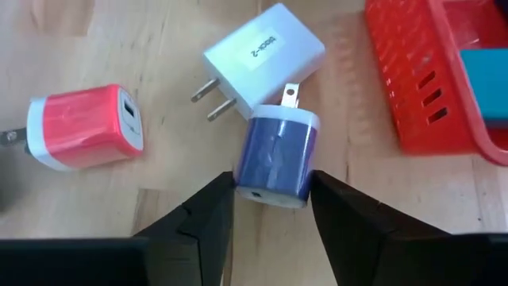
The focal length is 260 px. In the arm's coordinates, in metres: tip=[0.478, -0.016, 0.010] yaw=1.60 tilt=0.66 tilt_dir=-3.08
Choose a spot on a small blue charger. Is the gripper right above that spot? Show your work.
Small blue charger: pixel (272, 173)
Where the gripper would land: (277, 184)
Gap right in the picture: about -0.003 m
Gap up in the picture: about 0.002 m
Picture right, in the arm's axes = (cos(yaw), sin(yaw)) = (cos(1.60), sin(1.60)) = (-0.029, 1.000)
Picture up, in the arm's axes = (-sin(yaw), cos(yaw)) = (-1.000, -0.029)
Move = gap right * picture right + gap up * picture up = -0.003 * (-0.029, 1.000) + 0.002 * (-1.000, -0.029) = (-0.002, -0.003) m
Goal = tip + move = (0.478, -0.016) + (-0.002, -0.003) = (0.476, -0.019) m
Distance to move = sqrt((-0.002)^2 + (-0.003)^2) = 0.004 m
Lined up (within 0.02 m)? 0.004 < 0.02, so yes
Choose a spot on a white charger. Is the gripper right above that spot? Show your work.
White charger: pixel (267, 56)
Where the gripper would land: (277, 184)
Gap right in the picture: about -0.004 m
Gap up in the picture: about 0.056 m
Picture right, in the arm's axes = (cos(yaw), sin(yaw)) = (cos(1.60), sin(1.60)) = (-0.029, 1.000)
Picture up, in the arm's axes = (-sin(yaw), cos(yaw)) = (-1.000, -0.029)
Move = gap right * picture right + gap up * picture up = -0.004 * (-0.029, 1.000) + 0.056 * (-1.000, -0.029) = (-0.056, -0.006) m
Goal = tip + move = (0.478, -0.016) + (-0.056, -0.006) = (0.422, -0.022) m
Distance to move = sqrt((-0.056)^2 + (-0.006)^2) = 0.056 m
Lined up (within 0.02 m)? 0.056 >= 0.02, so no
